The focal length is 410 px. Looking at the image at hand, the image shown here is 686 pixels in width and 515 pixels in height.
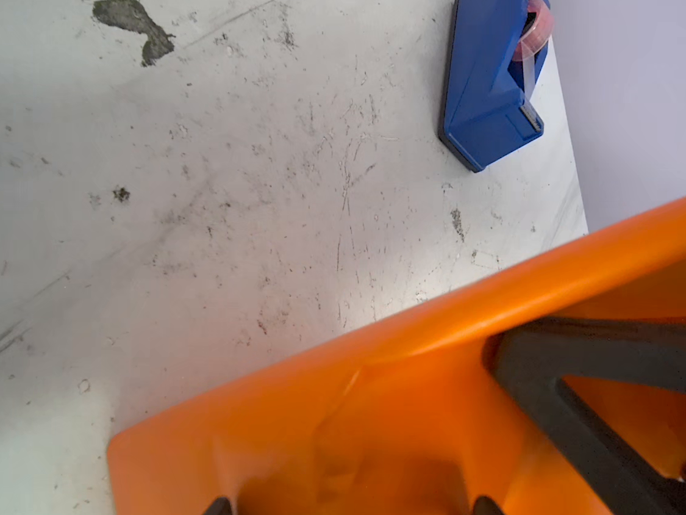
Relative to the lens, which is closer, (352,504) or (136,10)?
(352,504)

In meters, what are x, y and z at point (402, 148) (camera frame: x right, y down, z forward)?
(0.045, -0.075, 0.314)

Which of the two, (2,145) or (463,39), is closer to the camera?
(2,145)

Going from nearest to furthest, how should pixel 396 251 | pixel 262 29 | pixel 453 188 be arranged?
pixel 262 29
pixel 396 251
pixel 453 188

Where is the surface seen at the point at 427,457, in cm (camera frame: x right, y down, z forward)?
(1.8, 3.9, 8.3)

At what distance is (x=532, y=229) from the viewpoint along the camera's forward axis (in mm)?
453

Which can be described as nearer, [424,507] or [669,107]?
[424,507]

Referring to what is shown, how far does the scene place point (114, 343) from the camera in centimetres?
16.4

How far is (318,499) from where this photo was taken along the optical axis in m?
0.070

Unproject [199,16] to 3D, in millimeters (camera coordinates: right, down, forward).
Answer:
(-71, -111, 216)

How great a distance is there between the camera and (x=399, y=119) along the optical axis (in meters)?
0.316

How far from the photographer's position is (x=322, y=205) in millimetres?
251

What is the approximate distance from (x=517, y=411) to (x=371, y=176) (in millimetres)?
197

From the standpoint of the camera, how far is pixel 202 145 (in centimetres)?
20.5

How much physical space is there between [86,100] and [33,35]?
0.026m

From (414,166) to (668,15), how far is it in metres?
0.486

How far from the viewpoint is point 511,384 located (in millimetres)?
106

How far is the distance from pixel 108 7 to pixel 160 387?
0.503ft

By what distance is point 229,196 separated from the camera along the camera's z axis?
0.210 meters

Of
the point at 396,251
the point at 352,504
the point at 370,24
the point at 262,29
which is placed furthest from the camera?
the point at 370,24

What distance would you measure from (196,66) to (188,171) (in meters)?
0.051

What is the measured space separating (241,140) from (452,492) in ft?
0.611

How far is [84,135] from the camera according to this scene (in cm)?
17.1
